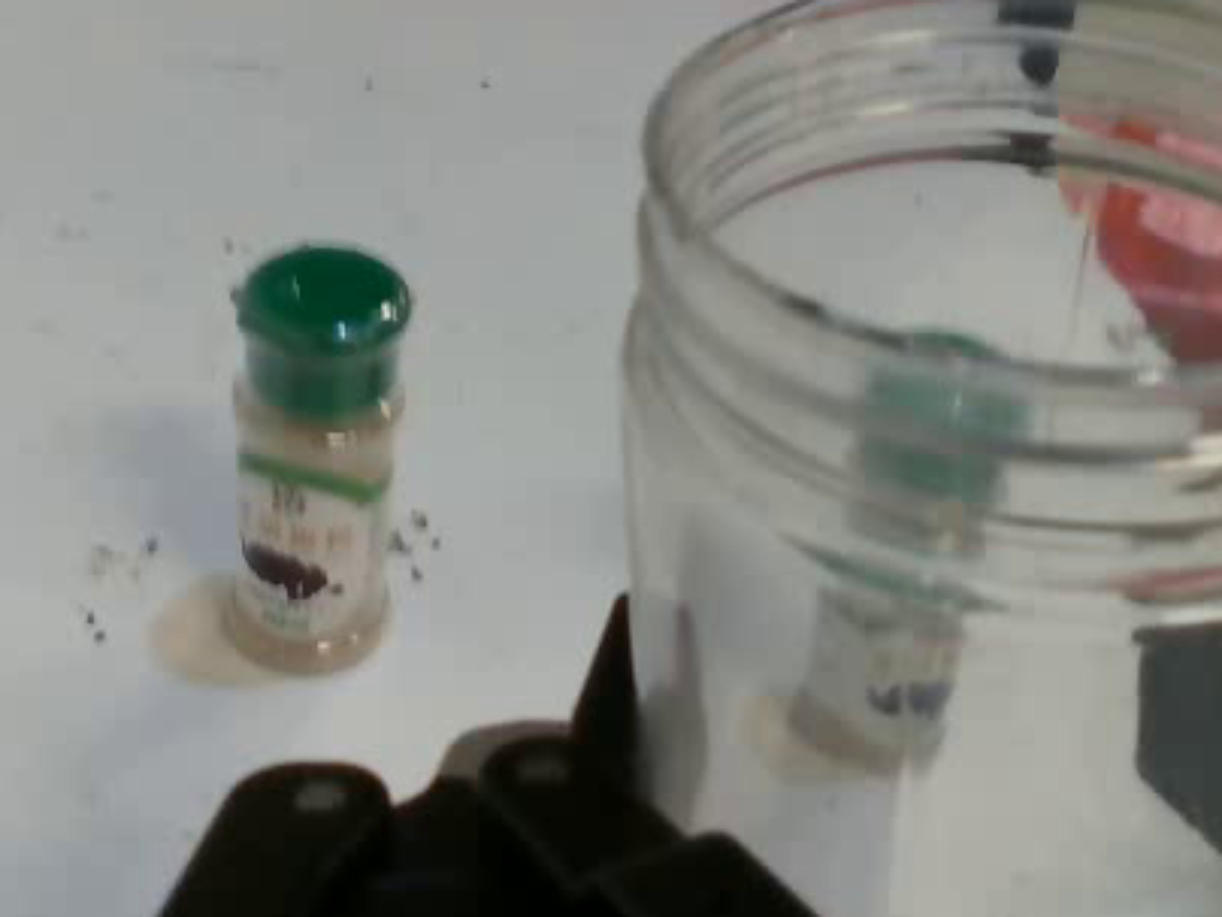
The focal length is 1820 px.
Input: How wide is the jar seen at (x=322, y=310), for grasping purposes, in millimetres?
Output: Around 33 millimetres across.
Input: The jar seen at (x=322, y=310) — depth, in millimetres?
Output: It's roughly 384 millimetres from the lens.
